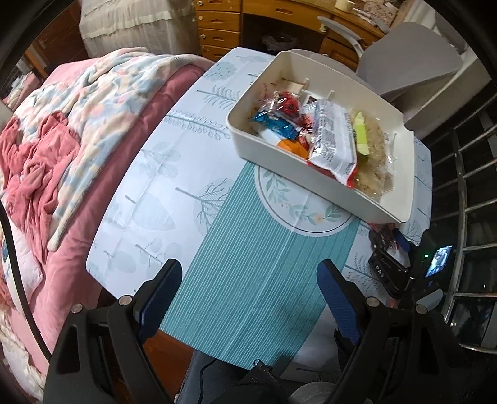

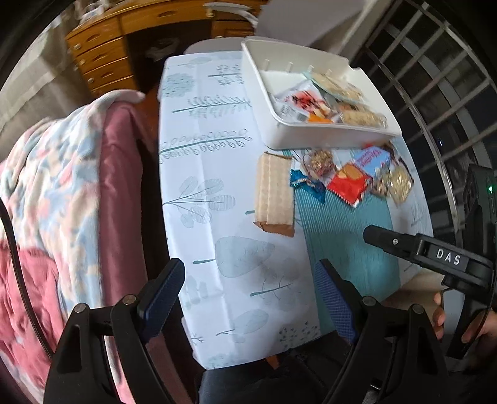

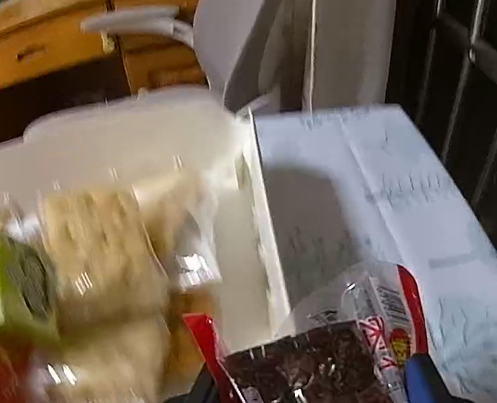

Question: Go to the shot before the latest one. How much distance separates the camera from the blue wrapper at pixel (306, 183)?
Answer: approximately 0.293 m

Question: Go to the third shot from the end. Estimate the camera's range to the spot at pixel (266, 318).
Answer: approximately 0.274 m

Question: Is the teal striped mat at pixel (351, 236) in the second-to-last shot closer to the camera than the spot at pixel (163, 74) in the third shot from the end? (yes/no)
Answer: yes

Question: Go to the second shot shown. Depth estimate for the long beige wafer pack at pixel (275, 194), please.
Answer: approximately 0.286 m

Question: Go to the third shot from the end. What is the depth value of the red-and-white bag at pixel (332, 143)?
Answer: approximately 0.196 m

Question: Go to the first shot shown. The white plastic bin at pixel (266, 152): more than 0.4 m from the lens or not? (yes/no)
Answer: no

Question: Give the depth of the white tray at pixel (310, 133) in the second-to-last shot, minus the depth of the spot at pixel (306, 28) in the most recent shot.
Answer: -0.250 m

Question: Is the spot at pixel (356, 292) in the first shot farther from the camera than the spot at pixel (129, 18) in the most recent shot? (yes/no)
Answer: no

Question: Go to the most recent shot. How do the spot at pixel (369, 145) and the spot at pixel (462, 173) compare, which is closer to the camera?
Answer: the spot at pixel (369, 145)

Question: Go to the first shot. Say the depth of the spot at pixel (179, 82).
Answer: approximately 0.527 m

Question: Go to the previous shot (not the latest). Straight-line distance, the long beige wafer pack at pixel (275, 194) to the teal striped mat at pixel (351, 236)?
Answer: approximately 0.165 m

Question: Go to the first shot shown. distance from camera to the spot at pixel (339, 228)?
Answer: approximately 0.306 m

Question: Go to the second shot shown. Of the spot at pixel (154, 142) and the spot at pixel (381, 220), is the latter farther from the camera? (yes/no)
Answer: no

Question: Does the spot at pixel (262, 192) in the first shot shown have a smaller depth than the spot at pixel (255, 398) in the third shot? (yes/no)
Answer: no

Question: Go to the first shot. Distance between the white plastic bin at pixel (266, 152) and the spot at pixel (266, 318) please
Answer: approximately 0.255 m

